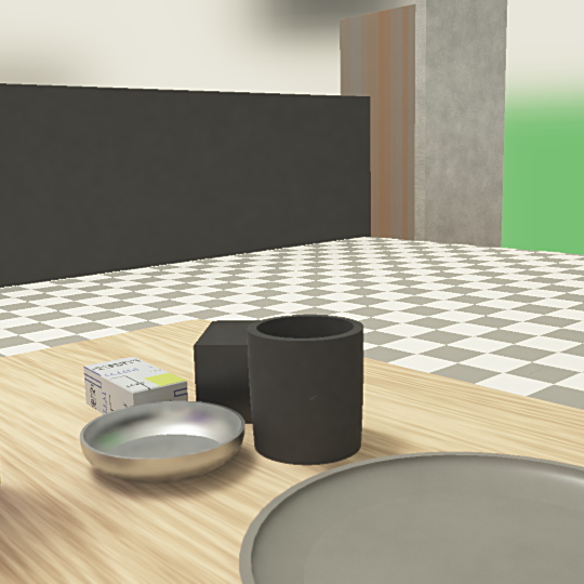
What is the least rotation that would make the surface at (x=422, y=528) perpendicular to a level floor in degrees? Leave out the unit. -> 90
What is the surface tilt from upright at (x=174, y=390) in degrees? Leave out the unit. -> 0
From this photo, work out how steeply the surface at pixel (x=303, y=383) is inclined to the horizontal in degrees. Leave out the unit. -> 89
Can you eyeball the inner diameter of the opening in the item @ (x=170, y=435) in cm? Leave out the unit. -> 7.9
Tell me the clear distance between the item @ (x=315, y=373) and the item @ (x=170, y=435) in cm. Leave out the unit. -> 0.5
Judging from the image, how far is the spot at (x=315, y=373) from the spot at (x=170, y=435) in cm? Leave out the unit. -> 9.7
